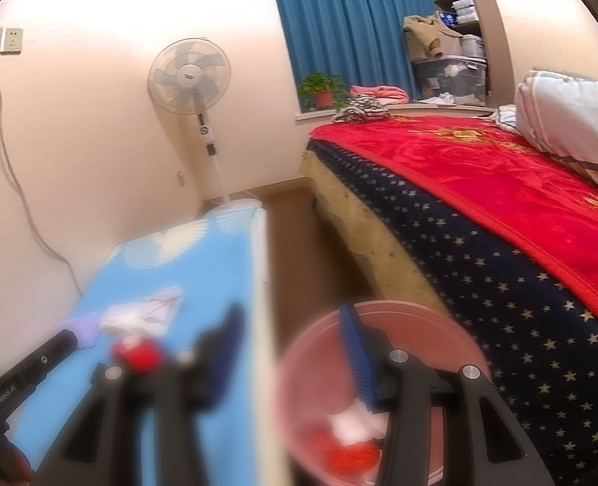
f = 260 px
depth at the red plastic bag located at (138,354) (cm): 25.5
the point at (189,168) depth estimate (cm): 148.5
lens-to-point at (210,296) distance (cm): 38.3
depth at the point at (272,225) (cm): 134.6
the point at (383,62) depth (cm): 183.2
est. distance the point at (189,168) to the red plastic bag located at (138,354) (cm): 146.5
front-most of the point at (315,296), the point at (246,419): point at (246,419)
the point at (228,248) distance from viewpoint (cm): 49.3
